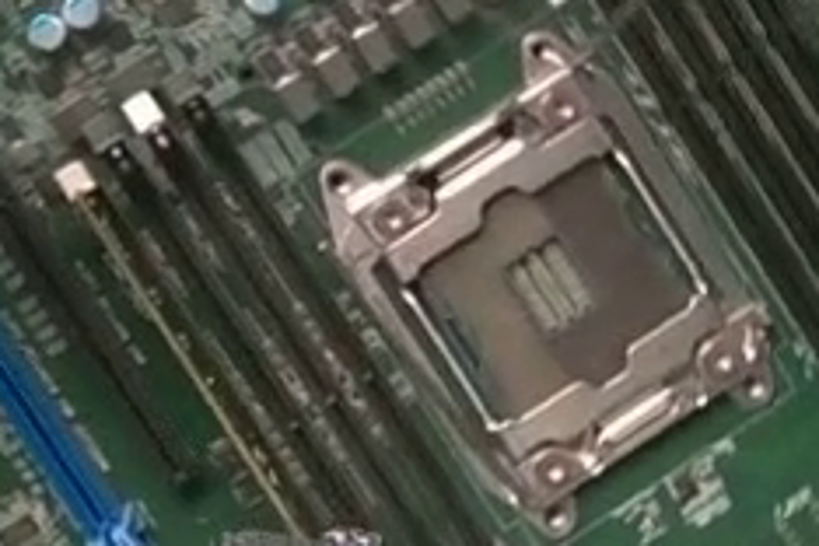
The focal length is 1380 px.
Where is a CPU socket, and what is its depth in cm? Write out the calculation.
Position in the image: (537, 257)
Edges: (460, 138), (652, 434)
Apparent size = √((652 - 460)² + (434 - 138)²) = 353 px
Physical size ≈ 8.2 cm
Distance = focal length × physical size / apparent size = 1380 × 8.2 / 353 = 32.1 cm
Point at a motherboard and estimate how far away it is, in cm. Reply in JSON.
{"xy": [348, 127], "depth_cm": 32.0}
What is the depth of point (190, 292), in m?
0.319
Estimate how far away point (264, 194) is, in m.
0.314
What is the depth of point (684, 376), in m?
0.320
